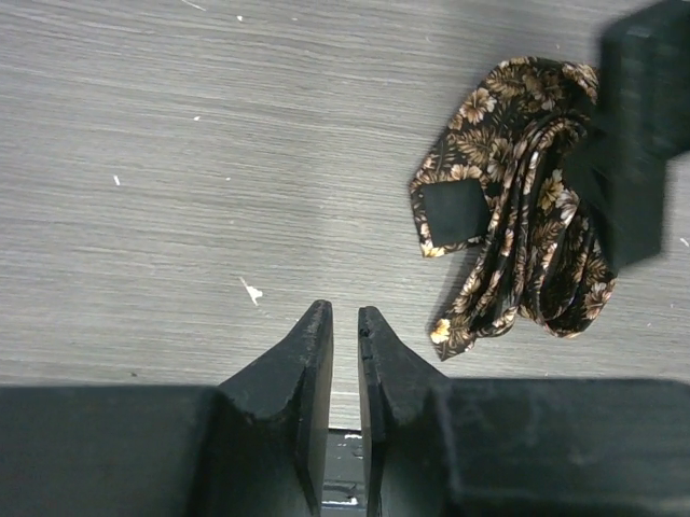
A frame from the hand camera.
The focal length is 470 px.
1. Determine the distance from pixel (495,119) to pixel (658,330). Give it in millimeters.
I'd say 218 mm.
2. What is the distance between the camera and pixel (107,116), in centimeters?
Depth: 31.3 cm.
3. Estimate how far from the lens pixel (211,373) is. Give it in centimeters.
Approximately 34.3 cm.
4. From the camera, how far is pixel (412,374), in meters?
Around 0.089 m.
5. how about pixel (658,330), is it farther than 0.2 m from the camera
yes
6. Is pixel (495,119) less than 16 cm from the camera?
no
